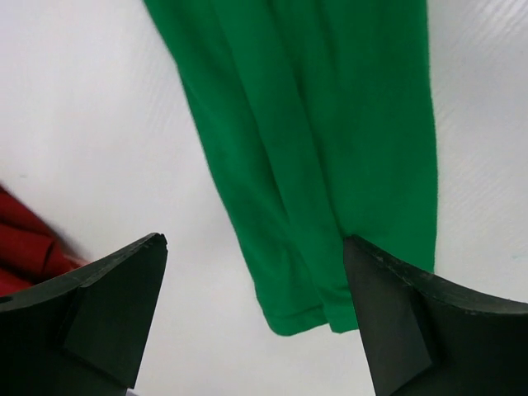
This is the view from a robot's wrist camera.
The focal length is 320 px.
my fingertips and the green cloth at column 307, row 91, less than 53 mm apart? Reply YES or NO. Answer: NO
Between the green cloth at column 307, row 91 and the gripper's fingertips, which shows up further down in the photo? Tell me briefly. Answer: In the photo, the gripper's fingertips appear further down.
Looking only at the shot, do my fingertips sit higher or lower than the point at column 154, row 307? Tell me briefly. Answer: The fingertips are higher in the shot.
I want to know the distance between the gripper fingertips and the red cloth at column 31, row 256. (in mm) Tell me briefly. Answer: About 269 mm.
